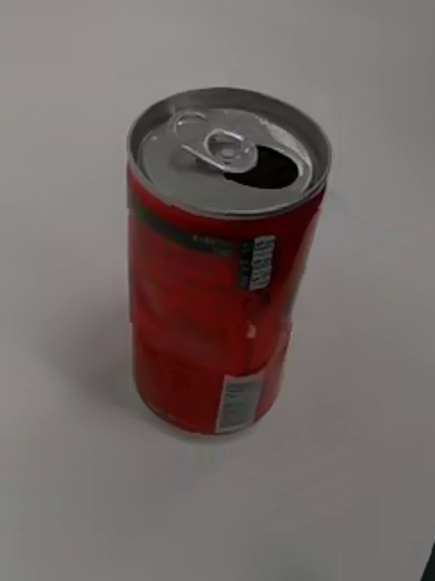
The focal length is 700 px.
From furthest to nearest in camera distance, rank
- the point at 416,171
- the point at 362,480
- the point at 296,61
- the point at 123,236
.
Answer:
the point at 296,61, the point at 416,171, the point at 123,236, the point at 362,480

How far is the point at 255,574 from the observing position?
20.9 cm

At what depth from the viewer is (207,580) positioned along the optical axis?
0.681ft

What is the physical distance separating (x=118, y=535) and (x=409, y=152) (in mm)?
231

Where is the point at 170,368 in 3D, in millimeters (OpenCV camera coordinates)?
(-14, 23, 216)

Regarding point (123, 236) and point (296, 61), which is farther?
point (296, 61)

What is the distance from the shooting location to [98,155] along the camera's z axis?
330mm

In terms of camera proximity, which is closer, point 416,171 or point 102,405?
point 102,405

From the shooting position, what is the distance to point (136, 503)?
220 millimetres

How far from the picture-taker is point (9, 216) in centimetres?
29.8

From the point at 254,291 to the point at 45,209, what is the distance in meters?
0.151

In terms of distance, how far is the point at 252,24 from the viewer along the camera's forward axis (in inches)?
16.84

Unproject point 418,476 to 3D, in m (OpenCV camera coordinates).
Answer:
(0.064, 0.059, 0.234)

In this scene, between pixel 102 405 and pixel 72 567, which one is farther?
pixel 102 405

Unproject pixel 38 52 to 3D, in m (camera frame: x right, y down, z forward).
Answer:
(-0.105, -0.139, 0.393)

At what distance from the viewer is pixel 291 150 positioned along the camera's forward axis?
0.181 m

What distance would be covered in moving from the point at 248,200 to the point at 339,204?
0.518 ft

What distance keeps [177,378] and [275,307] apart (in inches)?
1.69

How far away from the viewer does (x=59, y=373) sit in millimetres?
249

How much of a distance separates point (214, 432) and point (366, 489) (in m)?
0.051

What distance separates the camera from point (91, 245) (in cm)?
29.1

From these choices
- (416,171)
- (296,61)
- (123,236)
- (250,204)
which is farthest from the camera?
(296,61)

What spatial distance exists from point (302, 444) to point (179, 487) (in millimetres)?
43
